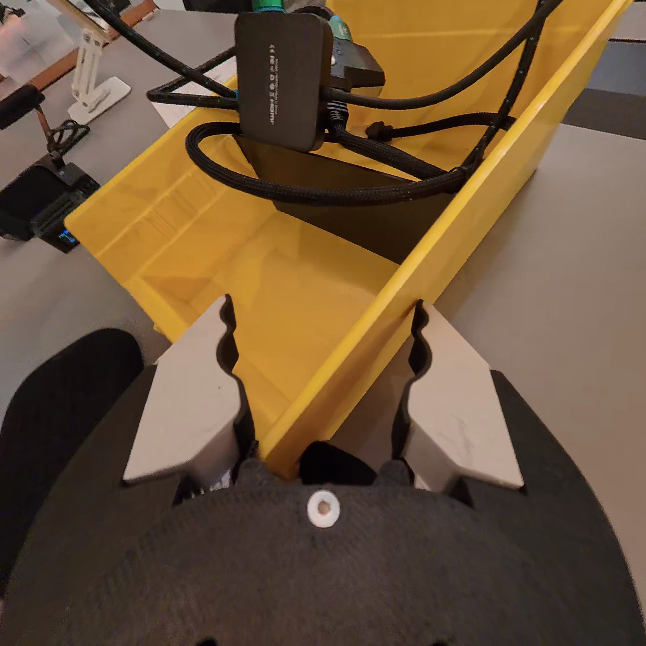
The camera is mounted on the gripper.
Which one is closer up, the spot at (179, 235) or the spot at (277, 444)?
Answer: the spot at (277, 444)
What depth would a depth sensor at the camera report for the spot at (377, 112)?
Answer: 0.258 meters
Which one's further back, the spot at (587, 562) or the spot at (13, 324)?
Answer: the spot at (13, 324)
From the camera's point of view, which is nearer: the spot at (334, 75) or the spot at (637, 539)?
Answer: the spot at (637, 539)
